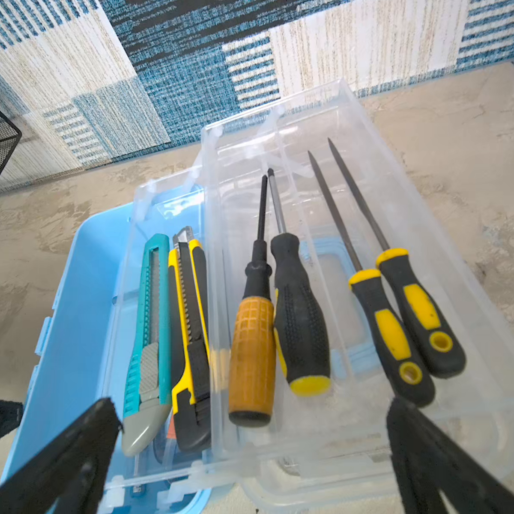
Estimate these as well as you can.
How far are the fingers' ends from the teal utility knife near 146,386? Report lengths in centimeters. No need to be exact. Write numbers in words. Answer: eleven centimetres
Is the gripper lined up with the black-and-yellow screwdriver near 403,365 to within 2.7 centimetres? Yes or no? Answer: no
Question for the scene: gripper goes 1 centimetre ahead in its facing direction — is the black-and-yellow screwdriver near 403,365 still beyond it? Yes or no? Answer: yes
